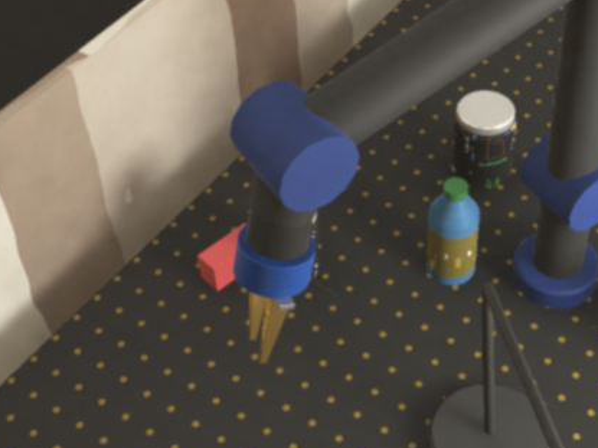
Along the camera's viewing axis, the jar at (483, 139) is 1.5 m out.
From where the picture was taken, point (529, 248) is about 1.4 m away.
Measured from the camera, the bottle at (453, 234) is 1.4 m away.
